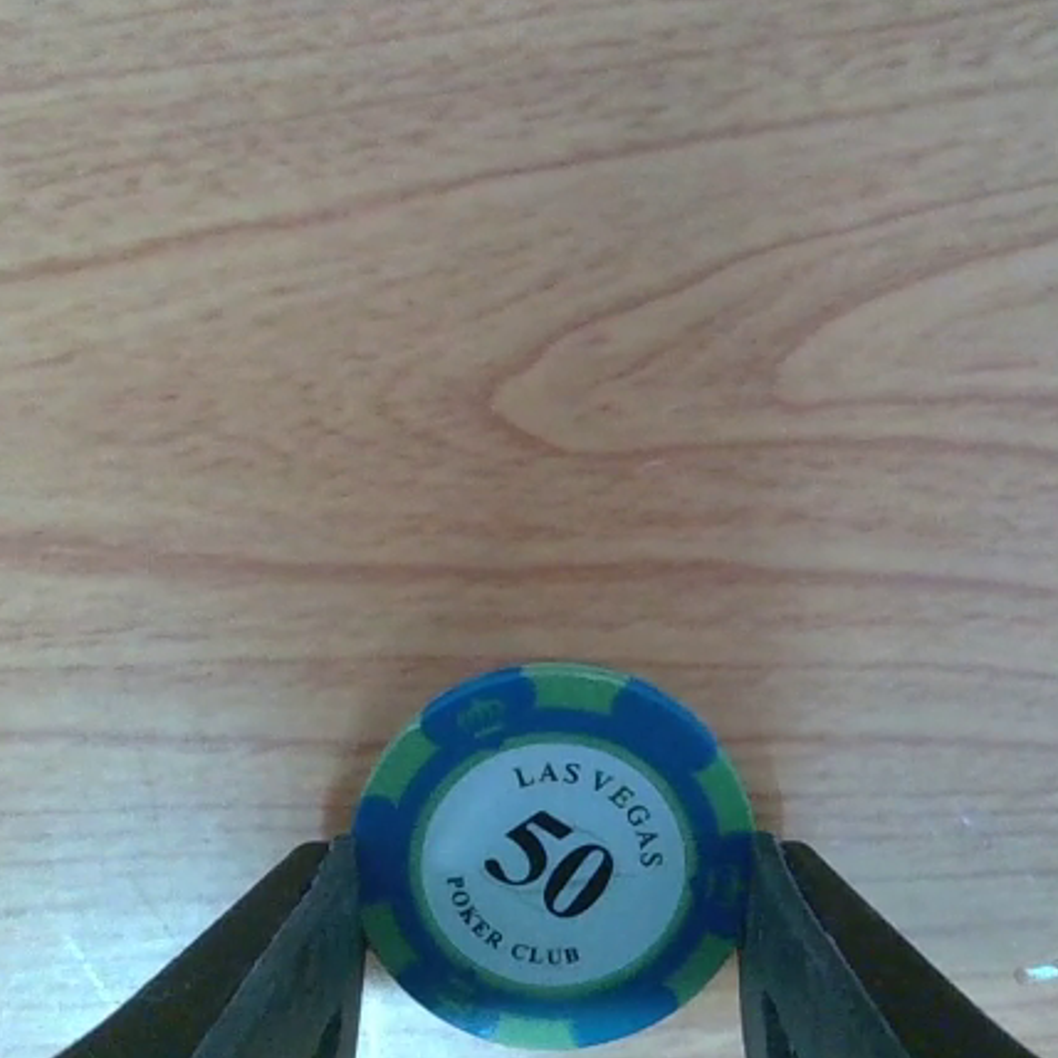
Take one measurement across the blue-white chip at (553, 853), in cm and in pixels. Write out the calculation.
Actual span ≈ 3.8 cm
Endpoints: (553, 666), (553, 1046)
Apparent span = 1046 - 666 = 380 px
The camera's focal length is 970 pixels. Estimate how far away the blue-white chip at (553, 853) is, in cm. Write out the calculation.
Distance = focal length · actual span / apparent span = 970 · 3.8 / 380 = 9.7 cm
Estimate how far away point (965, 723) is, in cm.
9.5
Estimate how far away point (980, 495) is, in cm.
9.2
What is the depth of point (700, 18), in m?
0.084
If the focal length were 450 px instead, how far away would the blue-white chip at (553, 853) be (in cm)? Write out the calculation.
Distance = focal length · actual span / apparent span = 450 · 3.8 / 380 = 4.5 cm
